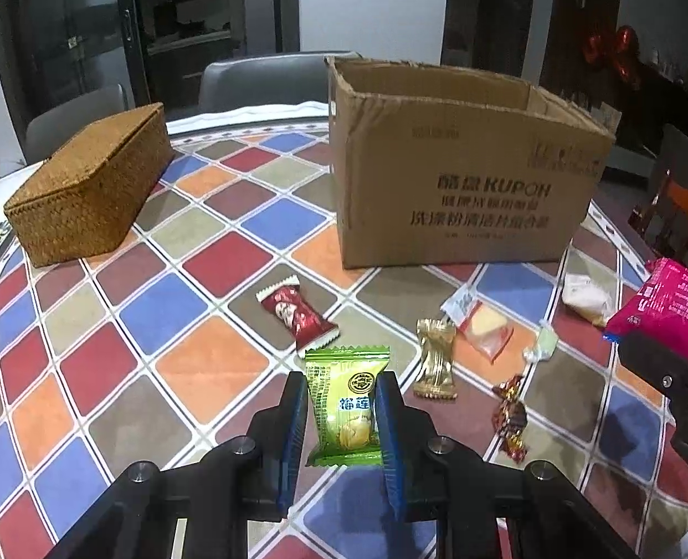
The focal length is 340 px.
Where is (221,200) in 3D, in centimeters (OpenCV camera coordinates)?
(-14.3, -9.4, 37.3)

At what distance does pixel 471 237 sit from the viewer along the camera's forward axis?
0.273m

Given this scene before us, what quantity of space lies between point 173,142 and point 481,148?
52.9 centimetres

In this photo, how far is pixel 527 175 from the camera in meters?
0.228

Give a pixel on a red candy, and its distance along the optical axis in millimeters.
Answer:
[298, 311], 238 millimeters

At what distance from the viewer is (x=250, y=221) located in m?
0.342

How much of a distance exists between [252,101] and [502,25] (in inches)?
115.48

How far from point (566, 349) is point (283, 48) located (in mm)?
1401

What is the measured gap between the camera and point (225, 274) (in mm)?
288

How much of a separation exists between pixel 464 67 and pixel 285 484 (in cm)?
378.5

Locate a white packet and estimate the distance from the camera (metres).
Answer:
(586,296), 0.244 metres

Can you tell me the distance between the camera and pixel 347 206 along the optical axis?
9.62 inches

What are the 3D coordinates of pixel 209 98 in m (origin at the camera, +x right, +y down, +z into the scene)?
(-0.289, -0.396, 0.624)

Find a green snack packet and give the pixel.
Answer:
(346,401)

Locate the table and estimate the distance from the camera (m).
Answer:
[212, 362], 0.226 m

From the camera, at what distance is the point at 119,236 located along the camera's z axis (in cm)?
31.9

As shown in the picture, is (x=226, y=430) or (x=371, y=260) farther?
(x=371, y=260)

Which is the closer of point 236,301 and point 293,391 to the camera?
point 293,391

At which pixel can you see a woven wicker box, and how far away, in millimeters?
[93, 185], 264 millimeters

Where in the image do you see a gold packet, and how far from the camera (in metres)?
(436, 359), 0.219 metres

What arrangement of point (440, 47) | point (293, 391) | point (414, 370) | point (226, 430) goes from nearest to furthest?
point (293, 391)
point (226, 430)
point (414, 370)
point (440, 47)

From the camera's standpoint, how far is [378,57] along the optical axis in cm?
119.1

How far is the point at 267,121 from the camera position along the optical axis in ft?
1.862
